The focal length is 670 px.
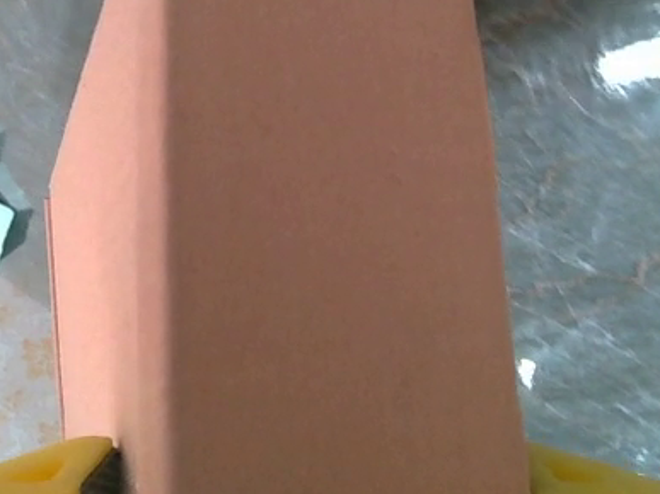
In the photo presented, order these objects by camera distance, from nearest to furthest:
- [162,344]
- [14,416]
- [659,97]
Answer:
[162,344], [659,97], [14,416]

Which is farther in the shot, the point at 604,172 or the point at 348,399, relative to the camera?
the point at 604,172

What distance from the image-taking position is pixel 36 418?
2.400 ft

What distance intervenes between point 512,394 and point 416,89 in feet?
0.115

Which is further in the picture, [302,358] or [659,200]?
[659,200]

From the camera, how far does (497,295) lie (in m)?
0.075

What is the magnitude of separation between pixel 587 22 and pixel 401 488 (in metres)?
0.064

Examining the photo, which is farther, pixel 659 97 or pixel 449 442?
pixel 659 97

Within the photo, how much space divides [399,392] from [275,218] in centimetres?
2.2

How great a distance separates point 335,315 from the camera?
6.7 cm

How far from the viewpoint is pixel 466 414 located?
0.071 meters

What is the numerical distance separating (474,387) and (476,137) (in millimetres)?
28

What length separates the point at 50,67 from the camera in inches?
7.41

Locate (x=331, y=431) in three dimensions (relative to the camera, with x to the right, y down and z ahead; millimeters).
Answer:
(0, 18, 65)

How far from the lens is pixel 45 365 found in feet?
2.425

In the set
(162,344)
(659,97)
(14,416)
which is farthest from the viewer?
(14,416)

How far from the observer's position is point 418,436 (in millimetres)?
68

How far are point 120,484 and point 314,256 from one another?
4.3 cm

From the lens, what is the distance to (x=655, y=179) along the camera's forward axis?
0.107 metres

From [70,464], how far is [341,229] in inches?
1.75

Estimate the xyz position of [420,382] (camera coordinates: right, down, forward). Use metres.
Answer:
(0.009, 0.014, 0.069)

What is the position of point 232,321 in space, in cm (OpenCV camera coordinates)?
(-0.9, 0.7, 6.3)

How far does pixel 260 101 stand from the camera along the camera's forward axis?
0.067 meters
